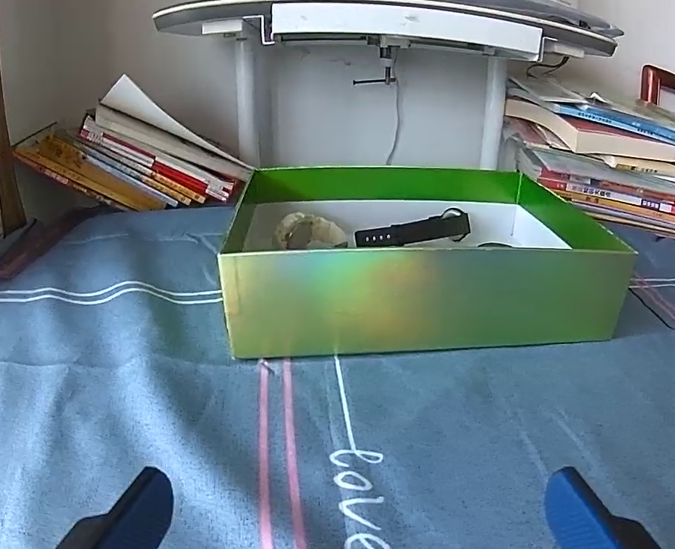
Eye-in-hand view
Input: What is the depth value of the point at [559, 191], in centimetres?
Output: 52.8 cm
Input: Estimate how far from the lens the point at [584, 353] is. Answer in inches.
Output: 11.4 in
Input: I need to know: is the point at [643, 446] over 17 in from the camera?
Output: No
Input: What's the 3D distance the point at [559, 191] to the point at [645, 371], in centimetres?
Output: 31.7 cm
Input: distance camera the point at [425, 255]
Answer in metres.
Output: 0.259 m
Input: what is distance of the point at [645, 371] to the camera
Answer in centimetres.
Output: 26.9 cm
